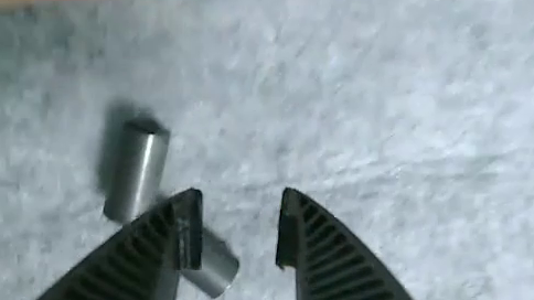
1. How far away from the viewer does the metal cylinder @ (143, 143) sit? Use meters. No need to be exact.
Maybe 0.16 m.
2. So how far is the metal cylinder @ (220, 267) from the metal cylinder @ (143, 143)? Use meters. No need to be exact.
They're about 0.05 m apart.
